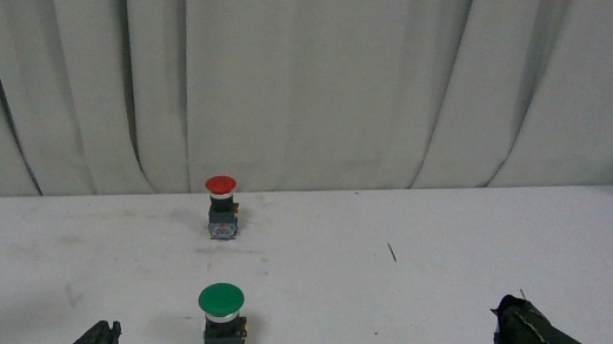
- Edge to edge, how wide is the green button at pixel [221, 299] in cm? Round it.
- Around 4 cm.
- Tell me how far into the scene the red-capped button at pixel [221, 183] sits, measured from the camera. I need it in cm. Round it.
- Around 58 cm.
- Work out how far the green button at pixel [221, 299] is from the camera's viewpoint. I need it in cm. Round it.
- Around 39 cm.
